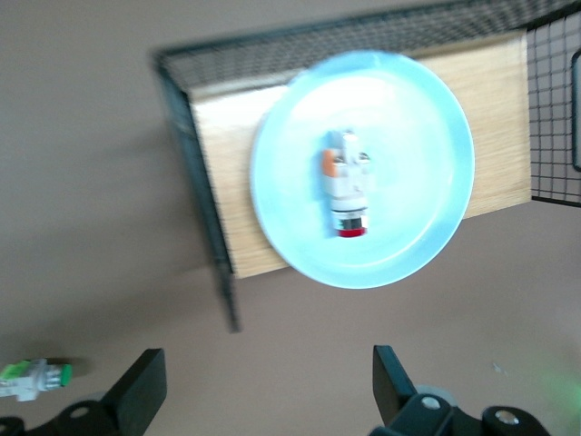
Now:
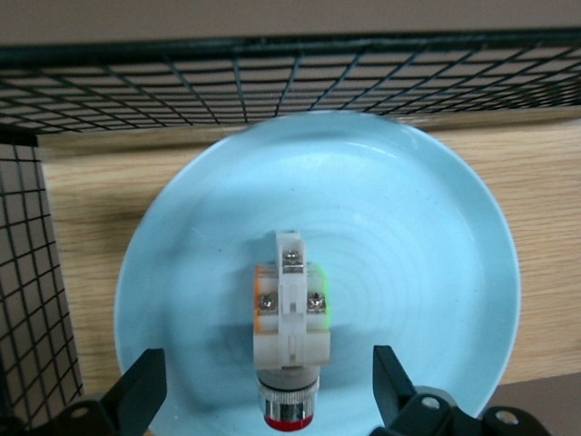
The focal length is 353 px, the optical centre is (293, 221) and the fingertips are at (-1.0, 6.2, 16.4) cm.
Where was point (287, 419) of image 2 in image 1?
[354, 228]
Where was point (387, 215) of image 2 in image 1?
[394, 114]
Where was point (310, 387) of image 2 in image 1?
[364, 209]
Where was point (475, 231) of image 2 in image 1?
[445, 118]
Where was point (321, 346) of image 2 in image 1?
[370, 182]
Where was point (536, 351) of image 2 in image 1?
[490, 193]
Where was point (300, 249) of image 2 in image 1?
[351, 129]
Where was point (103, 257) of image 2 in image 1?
[232, 158]
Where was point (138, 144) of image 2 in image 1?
[247, 86]
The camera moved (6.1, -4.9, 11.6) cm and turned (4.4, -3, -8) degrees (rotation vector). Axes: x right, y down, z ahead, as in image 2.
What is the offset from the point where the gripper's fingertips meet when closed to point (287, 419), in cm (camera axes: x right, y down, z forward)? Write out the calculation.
Same point in image 1: (354, 228)
Lens distortion: small
Without the rotation = (354, 228) rotated by (-4.4, 3, 8) degrees = (370, 265)
Disparity in y = 265 - 419 = -154 px
Pixels from centre = 265 - 221 = 44 px
Depth = (focal length * move down - pixels from centre * move ahead) / disparity = (353 * (-4.9) - 44 * 11.6) / (-154) = (-1729.7 - 510.4) / (-154) = -2240.1 / (-154) = 14.5 cm
Right of the camera = (x - centre x) * depth / focal length = (287 - 293) * 14.5 / 353 = -0.2 cm
Down from the camera = (y - centre y) * depth / focal length = (419 - 221) * 14.5 / 353 = 8.1 cm
From the fingertips = (right, down, depth) - fingertips = (-0.2, 8.1, 14.5) - (-1.0, 6.2, 16.4) = (0.8, 1.9, -1.9) cm
Between the fingers? maybe
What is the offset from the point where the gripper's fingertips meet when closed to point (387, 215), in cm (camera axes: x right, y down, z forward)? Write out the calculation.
Same point in image 1: (394, 114)
Lens distortion: small
Without the rotation = (394, 114) rotated by (-4.4, 3, 8) degrees = (424, 158)
Disparity in y = 158 - 215 = -57 px
Pixels from centre = 158 - 221 = -63 px
Depth = (focal length * move down - pixels from centre * move ahead) / disparity = (353 * (-4.9) - (-63) * 11.6) / (-57) = (-1729.7 - (-730.8)) / (-57) = -998.9 / (-57) = 17.5 cm
Right of the camera = (x - centre x) * depth / focal length = (387 - 293) * 17.5 / 353 = 4.7 cm
Down from the camera = (y - centre y) * depth / focal length = (215 - 221) * 17.5 / 353 = -0.3 cm
From the fingertips = (right, down, depth) - fingertips = (4.7, -0.3, 17.5) - (-1.0, 6.2, 16.4) = (5.7, -6.5, 1.1) cm
Between the fingers? no
